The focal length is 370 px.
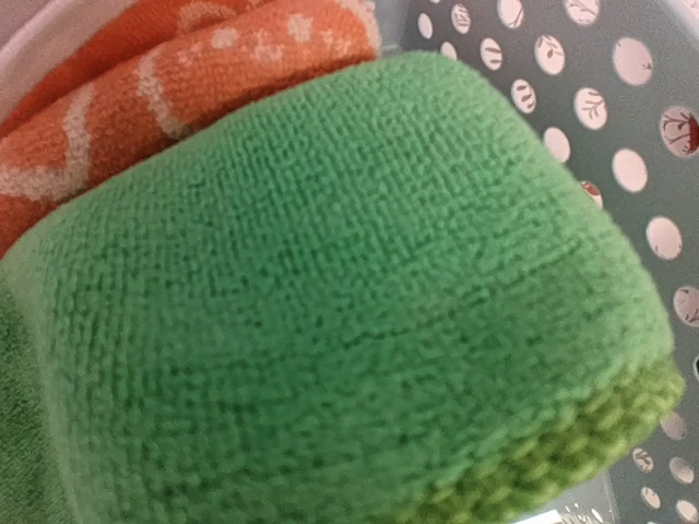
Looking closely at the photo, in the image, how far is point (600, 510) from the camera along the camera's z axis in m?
0.083

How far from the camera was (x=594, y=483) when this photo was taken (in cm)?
8.7
